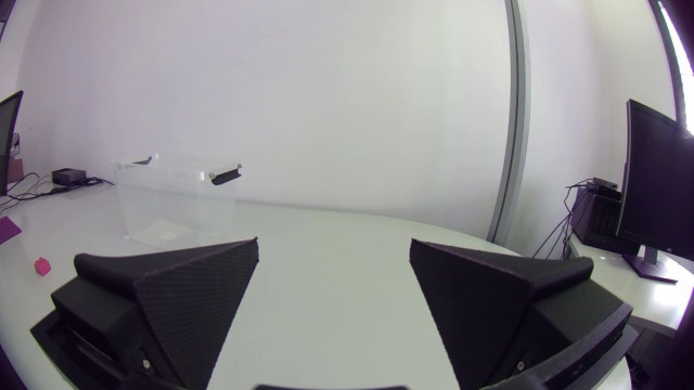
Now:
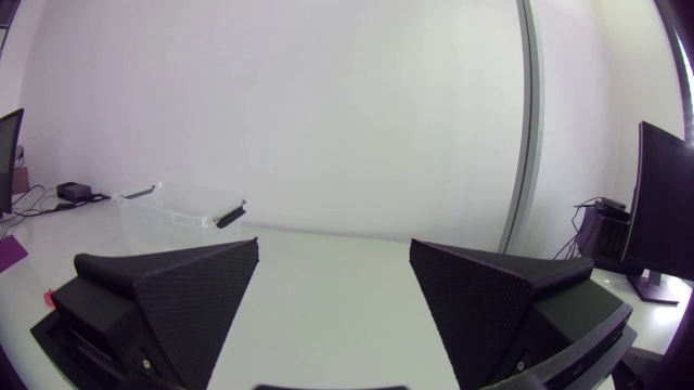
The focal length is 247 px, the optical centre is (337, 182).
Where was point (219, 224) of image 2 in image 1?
[215, 181]
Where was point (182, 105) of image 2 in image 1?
[179, 86]
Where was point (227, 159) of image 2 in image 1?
[221, 137]
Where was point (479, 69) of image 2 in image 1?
[467, 54]
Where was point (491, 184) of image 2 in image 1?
[480, 164]
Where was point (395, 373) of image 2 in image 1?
[391, 330]
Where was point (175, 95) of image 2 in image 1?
[172, 77]
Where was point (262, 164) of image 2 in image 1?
[256, 141]
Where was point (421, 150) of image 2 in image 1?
[410, 128]
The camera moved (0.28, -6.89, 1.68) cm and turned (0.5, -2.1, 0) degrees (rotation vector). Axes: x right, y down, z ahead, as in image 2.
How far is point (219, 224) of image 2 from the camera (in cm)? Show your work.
In image 1: (215, 181)
Lens distortion: too large to triangulate
Depth by eye ≈ 37.5 cm
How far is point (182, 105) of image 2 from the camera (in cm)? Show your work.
In image 1: (179, 86)
Lens distortion: too large to triangulate
Depth by eye ≈ 71.3 cm
